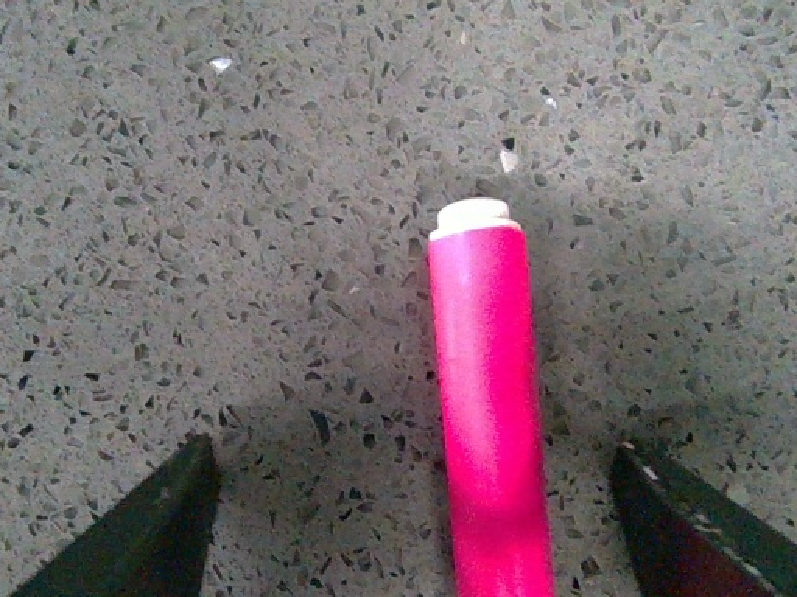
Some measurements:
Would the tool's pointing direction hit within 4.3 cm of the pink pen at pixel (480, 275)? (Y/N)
Y
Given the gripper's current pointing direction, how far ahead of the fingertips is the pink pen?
0.7 cm
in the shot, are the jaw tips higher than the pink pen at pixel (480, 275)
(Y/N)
N
